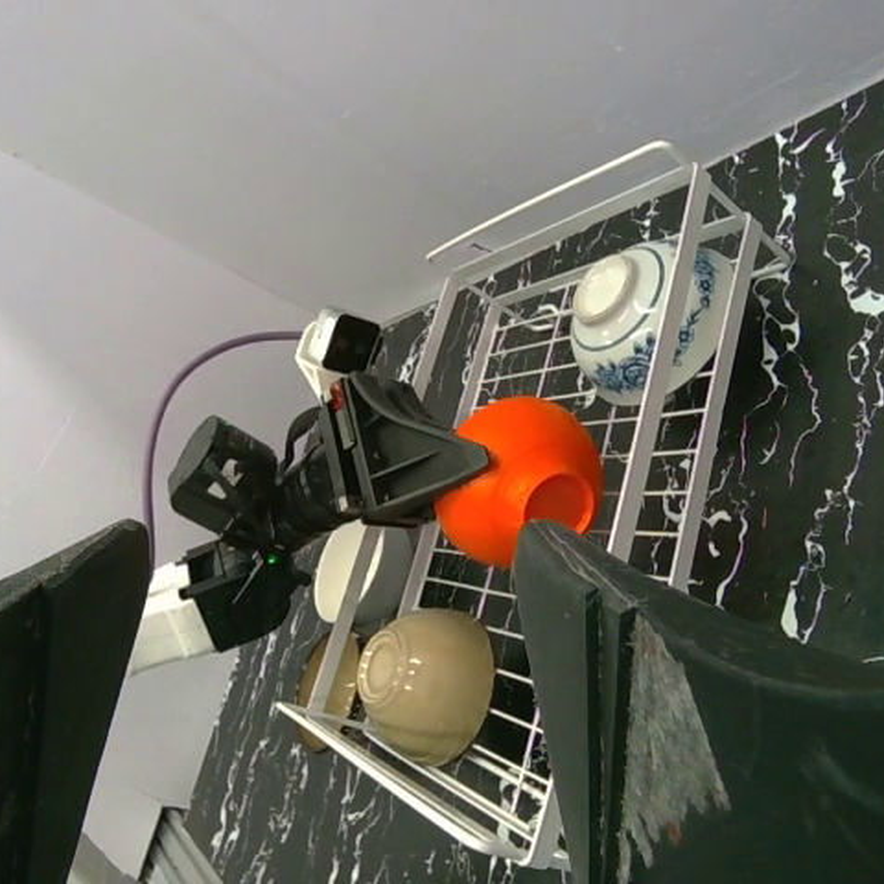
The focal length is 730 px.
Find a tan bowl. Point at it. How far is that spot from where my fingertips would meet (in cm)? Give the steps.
Where the fingertips would meet: pixel (332, 530), depth ≈ 14.9 cm
Tan bowl: pixel (426, 671), depth ≈ 48.7 cm
Ahead = object depth - fingertip depth = 48.7 - 14.9 = 33.8 cm
Right of the fingertips ≈ 4.5 cm
Down from the fingertips ≈ 13.3 cm
Straight-line distance = √(ahead² + right² + down²) = √(33.8² + 4.5² + 13.3²) = 36.6 cm
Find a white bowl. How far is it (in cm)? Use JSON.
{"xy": [621, 293], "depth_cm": 44.8}
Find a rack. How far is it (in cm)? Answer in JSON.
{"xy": [490, 800], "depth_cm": 51.4}
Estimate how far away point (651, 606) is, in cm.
9.4
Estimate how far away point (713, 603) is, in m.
0.430
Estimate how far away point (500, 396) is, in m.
0.706
